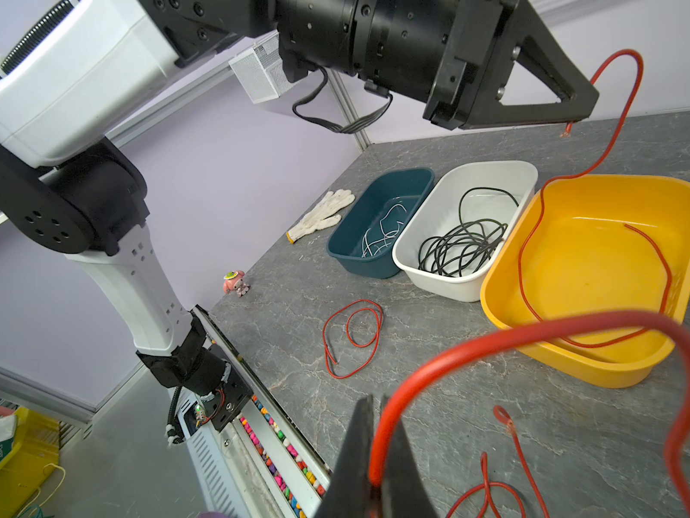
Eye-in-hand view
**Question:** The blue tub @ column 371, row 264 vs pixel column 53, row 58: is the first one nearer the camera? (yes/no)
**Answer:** no

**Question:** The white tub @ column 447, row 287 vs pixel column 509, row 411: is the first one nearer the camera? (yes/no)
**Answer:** no

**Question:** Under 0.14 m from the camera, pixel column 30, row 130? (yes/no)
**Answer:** no

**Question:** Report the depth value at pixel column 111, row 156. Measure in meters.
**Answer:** 0.328 m

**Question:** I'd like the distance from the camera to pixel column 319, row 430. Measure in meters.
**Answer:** 0.401 m

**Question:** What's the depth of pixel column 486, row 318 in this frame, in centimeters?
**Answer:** 37.1 cm

